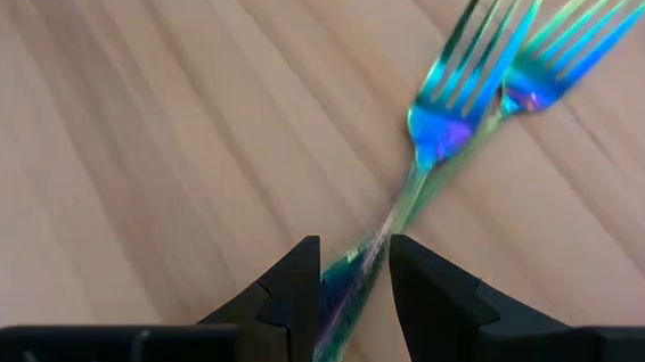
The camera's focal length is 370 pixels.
### Can you tell how far the spot at (198, 115) is from the camera? Give it in inches.
The estimated depth of the spot at (198, 115) from the camera is 5.5 in.

### Can you tell how far the spot at (307, 260) is from the camera? Give it in inches.
The estimated depth of the spot at (307, 260) from the camera is 3.4 in.

### Can you tell how far the spot at (210, 296) is from the camera? Give it in inches.
The estimated depth of the spot at (210, 296) from the camera is 4.9 in.

### Can you tell how far the spot at (561, 0) is from the camera? Give it in inches.
The estimated depth of the spot at (561, 0) from the camera is 5.9 in.

### Can you tell how far the spot at (202, 254) is from the camera? Give it in inches.
The estimated depth of the spot at (202, 254) from the camera is 5.1 in.

### Can you tell how far the spot at (328, 289) is from the camera? Give it in inches.
The estimated depth of the spot at (328, 289) from the camera is 4.8 in.

